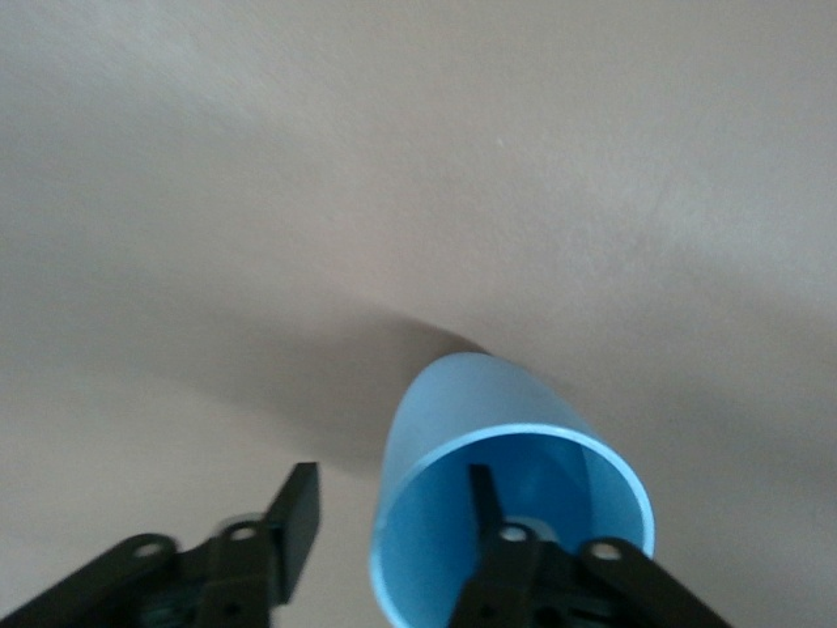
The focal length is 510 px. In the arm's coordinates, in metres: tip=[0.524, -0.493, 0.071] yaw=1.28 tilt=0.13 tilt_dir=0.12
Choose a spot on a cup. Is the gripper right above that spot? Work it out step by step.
Cup: at (453, 419)
Spot straight below the gripper: (390, 511)
Error right in the picture: about 0.017 m
Error up in the picture: about 0.044 m
Picture right, in the arm's axes = (cos(yaw), sin(yaw)) = (cos(1.28), sin(1.28)) = (0.287, 0.958)
Picture up, in the arm's axes = (-sin(yaw), cos(yaw)) = (-0.958, 0.287)
Move = error right * picture right + error up * picture up = 0.017 * (0.287, 0.958) + 0.044 * (-0.958, 0.287) = (-0.037, 0.029) m
Goal = tip + move = (0.524, -0.493) + (-0.037, 0.029) = (0.487, -0.464) m
Distance to move = sqrt((-0.037)^2 + 0.029^2) = 0.047 m
Lined up (within 0.02 m)? 0.047 >= 0.02, so no
